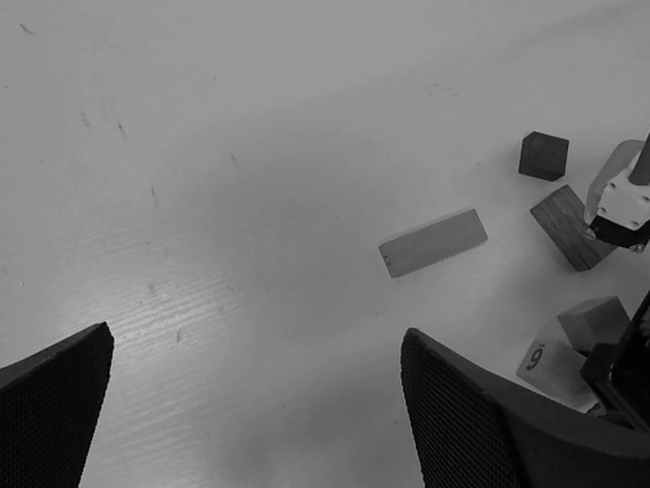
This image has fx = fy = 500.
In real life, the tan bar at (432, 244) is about 77mm long.
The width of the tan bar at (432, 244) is 28mm.
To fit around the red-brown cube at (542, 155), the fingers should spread 34mm.
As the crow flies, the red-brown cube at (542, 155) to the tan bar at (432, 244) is 113mm.
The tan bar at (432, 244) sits 360mm from the camera.
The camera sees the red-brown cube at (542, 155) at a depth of 375mm.
